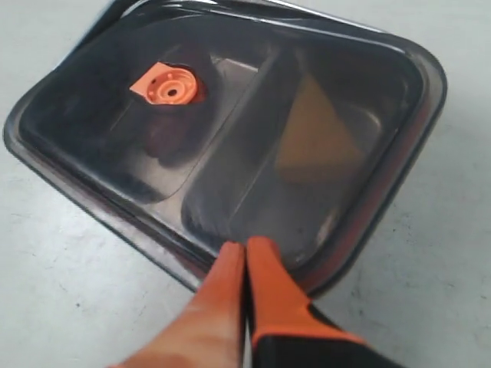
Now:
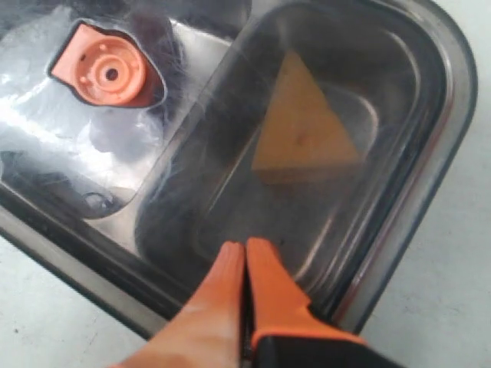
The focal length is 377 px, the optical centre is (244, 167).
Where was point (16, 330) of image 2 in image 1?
[78, 305]
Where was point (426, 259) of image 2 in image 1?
[424, 243]
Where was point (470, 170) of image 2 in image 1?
[461, 169]
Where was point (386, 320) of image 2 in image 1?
[389, 294]
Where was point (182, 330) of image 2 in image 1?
on the gripper
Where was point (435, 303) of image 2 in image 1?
[431, 279]
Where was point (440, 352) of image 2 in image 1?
[436, 321]
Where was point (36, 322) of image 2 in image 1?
[95, 297]
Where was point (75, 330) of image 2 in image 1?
[127, 303]
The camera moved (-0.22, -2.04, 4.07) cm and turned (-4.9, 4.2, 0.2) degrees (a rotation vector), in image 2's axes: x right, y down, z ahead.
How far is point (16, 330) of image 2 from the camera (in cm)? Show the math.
In image 1: (78, 305)
Lens distortion: small
Without the rotation = (78, 305) rotated by (4.9, -4.2, -0.2) degrees = (49, 274)
Disparity in y = 274 - 330 = -56 px
Pixels from centre = 274 - 167 = 107 px
Depth = (focal length * move down - pixels from centre * move ahead) / disparity = (377 * (-2.04) - 107 * 4.07) / (-56) = (-769.08 - 435.49) / (-56) = -1204.57 / (-56) = 21.5 cm
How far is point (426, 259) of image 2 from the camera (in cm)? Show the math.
In image 1: (424, 243)
Lens distortion: small
Without the rotation = (424, 243) rotated by (4.9, -4.2, -0.2) degrees = (389, 208)
Disparity in y = 208 - 259 = -51 px
Pixels from centre = 208 - 167 = 41 px
Depth = (focal length * move down - pixels from centre * move ahead) / disparity = (377 * (-2.04) - 41 * 4.07) / (-51) = (-769.08 - 166.87) / (-51) = -935.95 / (-51) = 18.4 cm
